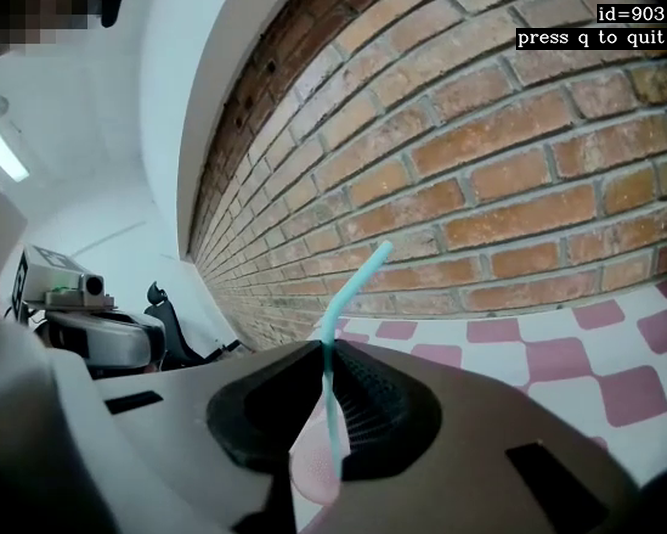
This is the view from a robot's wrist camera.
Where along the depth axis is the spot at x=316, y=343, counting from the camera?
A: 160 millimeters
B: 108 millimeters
B

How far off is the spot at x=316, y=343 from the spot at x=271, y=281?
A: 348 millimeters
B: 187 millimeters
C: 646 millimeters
C

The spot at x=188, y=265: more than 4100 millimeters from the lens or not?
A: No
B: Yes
A

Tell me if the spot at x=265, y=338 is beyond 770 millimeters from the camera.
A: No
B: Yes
B

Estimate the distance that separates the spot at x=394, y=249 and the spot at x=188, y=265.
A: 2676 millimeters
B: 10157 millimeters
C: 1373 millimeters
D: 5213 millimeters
A

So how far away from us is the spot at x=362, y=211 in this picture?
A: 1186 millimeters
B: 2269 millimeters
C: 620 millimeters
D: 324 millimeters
D

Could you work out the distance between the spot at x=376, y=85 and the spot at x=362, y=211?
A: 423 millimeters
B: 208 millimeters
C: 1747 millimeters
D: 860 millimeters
B

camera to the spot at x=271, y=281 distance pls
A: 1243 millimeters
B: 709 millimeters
B

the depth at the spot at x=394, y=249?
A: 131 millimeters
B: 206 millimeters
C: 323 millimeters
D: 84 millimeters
C

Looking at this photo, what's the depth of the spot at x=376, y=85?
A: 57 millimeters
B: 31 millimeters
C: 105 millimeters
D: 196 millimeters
D

